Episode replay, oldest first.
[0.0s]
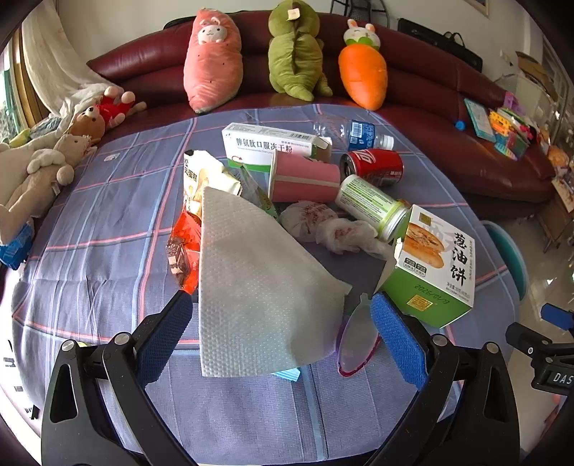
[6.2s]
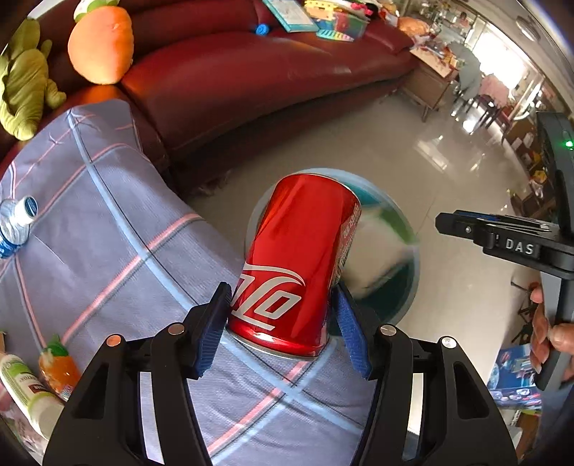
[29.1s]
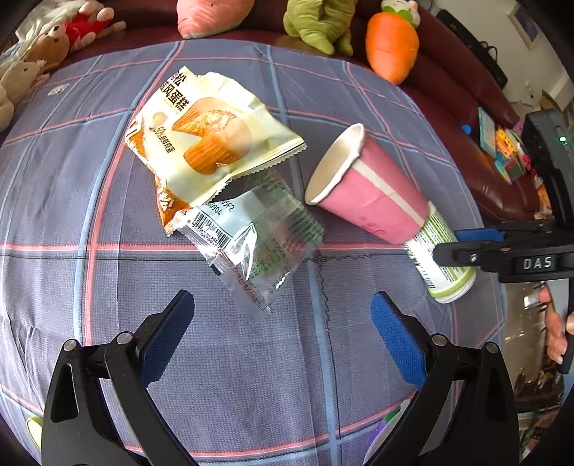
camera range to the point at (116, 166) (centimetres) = 14.7
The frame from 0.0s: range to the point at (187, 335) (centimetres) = 18.7
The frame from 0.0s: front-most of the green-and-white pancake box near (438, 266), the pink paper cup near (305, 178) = green-and-white pancake box
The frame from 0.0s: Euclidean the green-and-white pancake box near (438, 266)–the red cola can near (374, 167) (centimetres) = 17.4
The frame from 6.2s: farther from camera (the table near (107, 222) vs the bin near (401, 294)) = bin
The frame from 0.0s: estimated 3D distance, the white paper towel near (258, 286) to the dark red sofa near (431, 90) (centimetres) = 139.0
